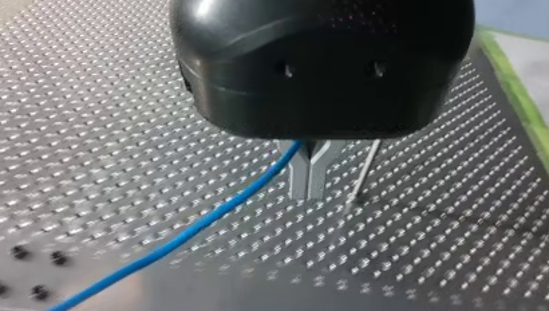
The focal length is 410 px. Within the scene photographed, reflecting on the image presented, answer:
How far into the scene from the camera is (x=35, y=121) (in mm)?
431

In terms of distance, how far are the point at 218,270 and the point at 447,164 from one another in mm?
303

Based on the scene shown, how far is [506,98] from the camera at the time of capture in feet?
2.05

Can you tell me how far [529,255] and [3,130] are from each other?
536 millimetres

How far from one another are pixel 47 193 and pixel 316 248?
24.4cm

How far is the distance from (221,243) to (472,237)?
0.806 ft

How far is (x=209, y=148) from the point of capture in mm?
442

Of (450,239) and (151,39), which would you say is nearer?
(450,239)

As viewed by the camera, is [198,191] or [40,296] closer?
[40,296]

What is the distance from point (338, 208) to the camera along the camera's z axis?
0.40m

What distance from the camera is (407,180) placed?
0.45m

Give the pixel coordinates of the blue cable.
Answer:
(192, 229)

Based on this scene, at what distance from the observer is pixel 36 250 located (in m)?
0.32

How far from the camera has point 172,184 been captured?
393 mm

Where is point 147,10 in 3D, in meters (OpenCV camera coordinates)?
(-0.202, -0.232, 0.663)

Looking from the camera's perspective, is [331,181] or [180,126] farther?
[180,126]

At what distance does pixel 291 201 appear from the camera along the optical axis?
15.69 inches

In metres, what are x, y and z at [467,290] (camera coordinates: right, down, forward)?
(0.169, 0.118, 0.353)
